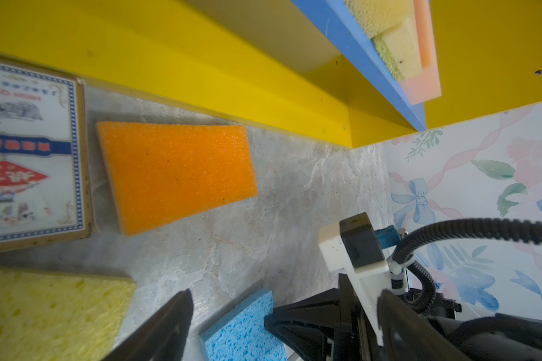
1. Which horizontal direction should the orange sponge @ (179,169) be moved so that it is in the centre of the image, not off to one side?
right
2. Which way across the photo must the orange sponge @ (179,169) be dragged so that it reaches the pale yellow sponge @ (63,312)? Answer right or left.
left
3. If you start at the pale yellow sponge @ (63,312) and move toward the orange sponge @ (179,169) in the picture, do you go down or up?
up
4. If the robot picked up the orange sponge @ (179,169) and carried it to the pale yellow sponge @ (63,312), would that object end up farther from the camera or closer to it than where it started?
closer
